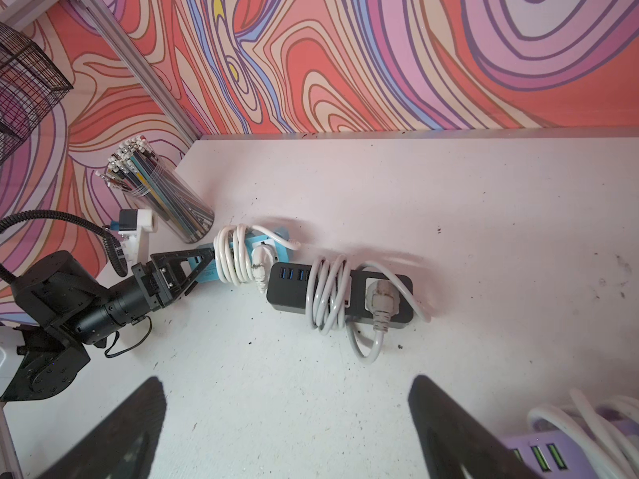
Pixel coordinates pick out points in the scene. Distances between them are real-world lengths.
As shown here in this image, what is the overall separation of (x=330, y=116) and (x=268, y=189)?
183 mm

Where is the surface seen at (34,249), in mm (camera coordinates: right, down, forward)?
(-612, 21, 500)

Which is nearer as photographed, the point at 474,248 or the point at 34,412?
the point at 474,248

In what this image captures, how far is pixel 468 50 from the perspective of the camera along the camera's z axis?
14.80 inches

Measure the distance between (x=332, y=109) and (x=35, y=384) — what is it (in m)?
0.591

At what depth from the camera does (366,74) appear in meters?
0.449

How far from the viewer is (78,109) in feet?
1.726

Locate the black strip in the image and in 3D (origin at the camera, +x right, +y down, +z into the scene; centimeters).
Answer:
[289,286], at (-3.7, 5.1, 31.0)

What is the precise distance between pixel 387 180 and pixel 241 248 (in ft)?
0.794

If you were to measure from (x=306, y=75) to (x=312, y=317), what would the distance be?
1.340 ft

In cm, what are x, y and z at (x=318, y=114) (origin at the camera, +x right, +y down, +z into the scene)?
(-0.6, -23.6, 54.7)

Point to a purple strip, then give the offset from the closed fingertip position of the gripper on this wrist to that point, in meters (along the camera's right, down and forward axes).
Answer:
[578,452], offset (0.171, 0.072, 0.095)

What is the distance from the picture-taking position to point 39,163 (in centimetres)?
48.7

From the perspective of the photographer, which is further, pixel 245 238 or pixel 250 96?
pixel 250 96

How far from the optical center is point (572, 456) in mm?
189

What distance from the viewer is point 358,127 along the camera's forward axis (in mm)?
534

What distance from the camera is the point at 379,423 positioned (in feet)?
0.907

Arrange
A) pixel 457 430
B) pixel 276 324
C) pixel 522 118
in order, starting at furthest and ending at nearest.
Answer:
1. pixel 522 118
2. pixel 276 324
3. pixel 457 430

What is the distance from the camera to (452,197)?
38.0cm
